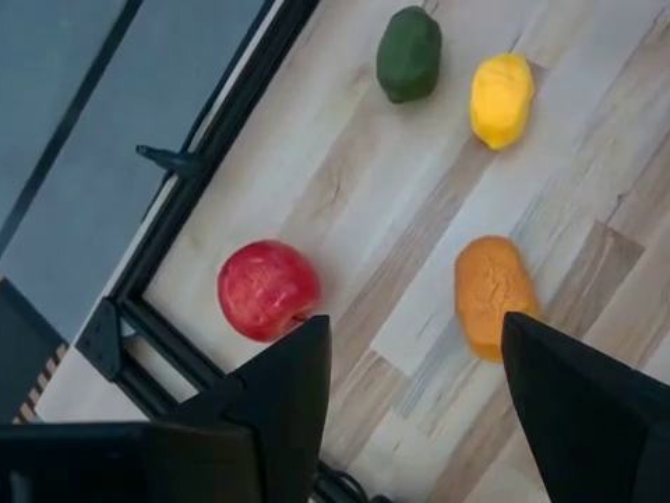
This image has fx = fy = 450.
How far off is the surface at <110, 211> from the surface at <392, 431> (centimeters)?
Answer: 163.4 cm
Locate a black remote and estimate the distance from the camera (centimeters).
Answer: can't see any black remote
